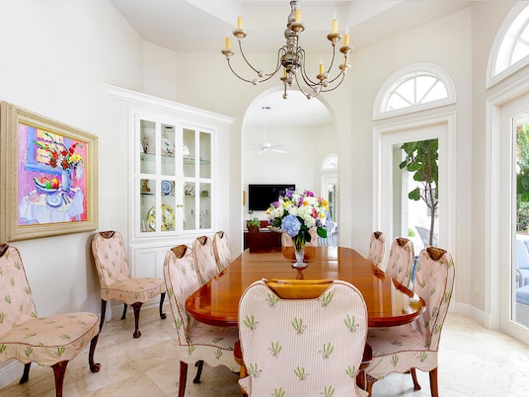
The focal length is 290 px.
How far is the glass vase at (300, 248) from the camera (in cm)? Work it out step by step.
Edges: (300, 232), (301, 268)
Physical span ≈ 28.2 cm
Apparent span = sqrt((301 - 300)^2 + (268 - 232)^2) = 36 px
Depth = focal length * physical span / apparent span = 290 * 28.2 / 36 = 227.2 cm
